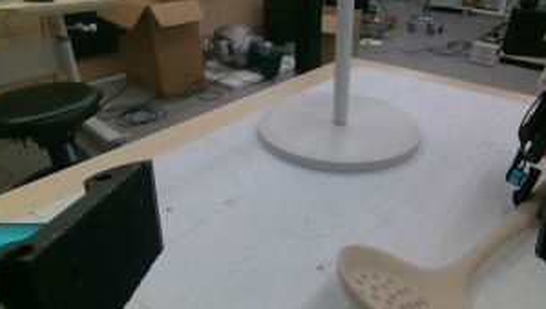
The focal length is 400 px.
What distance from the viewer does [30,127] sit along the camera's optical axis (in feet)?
3.503

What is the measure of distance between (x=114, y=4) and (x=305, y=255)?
148.1 cm

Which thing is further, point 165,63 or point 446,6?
point 446,6

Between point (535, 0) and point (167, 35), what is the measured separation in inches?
111.24

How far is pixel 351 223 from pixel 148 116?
6.293 feet

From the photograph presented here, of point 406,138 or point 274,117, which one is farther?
point 274,117

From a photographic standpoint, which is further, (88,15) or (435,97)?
(88,15)

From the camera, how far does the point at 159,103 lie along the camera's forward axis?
2.259m

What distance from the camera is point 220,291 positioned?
290 mm

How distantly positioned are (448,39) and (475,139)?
11.254 feet

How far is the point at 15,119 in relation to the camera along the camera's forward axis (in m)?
1.060

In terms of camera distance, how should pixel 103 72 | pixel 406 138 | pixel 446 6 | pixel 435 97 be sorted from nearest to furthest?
pixel 406 138, pixel 435 97, pixel 103 72, pixel 446 6

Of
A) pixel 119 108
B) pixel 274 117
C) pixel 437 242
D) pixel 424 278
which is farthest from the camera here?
pixel 119 108

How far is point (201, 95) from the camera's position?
7.685 ft

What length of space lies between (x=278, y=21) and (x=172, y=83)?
1155mm

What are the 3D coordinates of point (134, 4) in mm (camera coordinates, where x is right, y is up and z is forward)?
(-707, 770, 2102)

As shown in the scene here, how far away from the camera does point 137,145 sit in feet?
1.614

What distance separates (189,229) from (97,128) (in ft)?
5.381

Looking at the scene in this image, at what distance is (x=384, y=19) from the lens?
363.4 cm

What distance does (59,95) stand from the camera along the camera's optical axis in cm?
117.4

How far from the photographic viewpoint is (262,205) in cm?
37.8

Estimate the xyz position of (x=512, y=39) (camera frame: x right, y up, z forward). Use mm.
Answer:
(1779, 857, 2787)

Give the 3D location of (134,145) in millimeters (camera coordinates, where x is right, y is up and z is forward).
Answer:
(-165, 11, 493)
